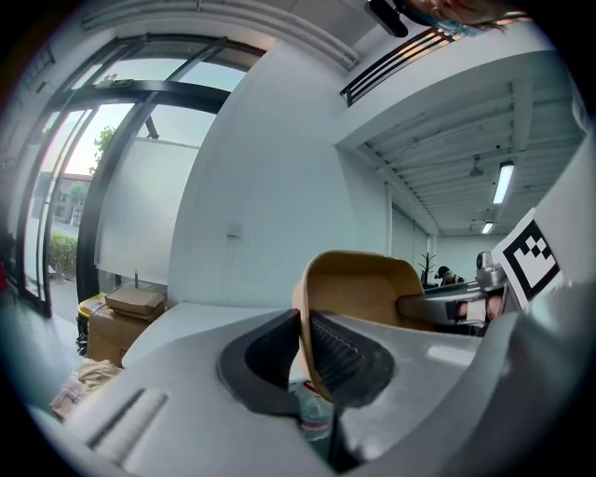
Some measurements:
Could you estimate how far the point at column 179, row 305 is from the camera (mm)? ~617 mm.
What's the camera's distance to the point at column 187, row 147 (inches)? ~37.2 in.
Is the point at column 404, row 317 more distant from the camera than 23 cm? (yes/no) No.
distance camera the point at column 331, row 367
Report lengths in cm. ~7.2 cm.
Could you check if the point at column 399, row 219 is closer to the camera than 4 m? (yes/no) Yes.
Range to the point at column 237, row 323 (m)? ~0.073 m.
